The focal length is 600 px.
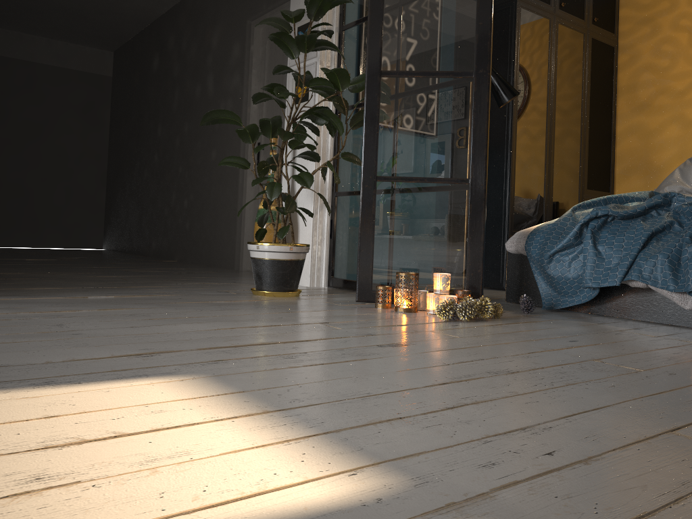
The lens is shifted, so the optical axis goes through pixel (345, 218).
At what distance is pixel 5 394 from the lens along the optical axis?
3.96 feet

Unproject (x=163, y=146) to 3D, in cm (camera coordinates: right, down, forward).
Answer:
(-218, -86, 714)

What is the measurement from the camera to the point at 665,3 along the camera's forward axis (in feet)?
16.4

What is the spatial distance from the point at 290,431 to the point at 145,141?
7.18 meters

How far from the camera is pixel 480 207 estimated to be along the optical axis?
3.05m

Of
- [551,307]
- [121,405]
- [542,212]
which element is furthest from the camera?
[542,212]

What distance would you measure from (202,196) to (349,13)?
9.17 feet

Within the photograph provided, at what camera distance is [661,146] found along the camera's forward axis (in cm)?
498

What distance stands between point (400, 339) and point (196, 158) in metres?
4.69

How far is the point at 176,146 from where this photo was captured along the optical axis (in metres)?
6.80

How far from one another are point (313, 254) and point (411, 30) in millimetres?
1631

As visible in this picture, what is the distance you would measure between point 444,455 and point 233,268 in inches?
184

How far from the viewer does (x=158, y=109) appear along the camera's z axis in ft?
24.1

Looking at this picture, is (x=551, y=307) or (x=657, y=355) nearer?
(x=657, y=355)

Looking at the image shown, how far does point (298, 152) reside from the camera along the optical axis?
423 centimetres

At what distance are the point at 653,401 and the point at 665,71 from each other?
4.43 meters

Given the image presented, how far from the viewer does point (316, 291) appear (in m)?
3.72

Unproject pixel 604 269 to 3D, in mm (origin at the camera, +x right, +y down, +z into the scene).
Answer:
(1257, 246, 2906)

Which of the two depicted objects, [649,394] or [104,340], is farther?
[104,340]

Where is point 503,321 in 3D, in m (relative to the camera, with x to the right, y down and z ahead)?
(0.70, 0.46, 2.67)

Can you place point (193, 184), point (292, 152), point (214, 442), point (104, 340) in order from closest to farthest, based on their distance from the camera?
point (214, 442) < point (104, 340) < point (292, 152) < point (193, 184)

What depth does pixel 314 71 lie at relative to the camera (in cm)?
409
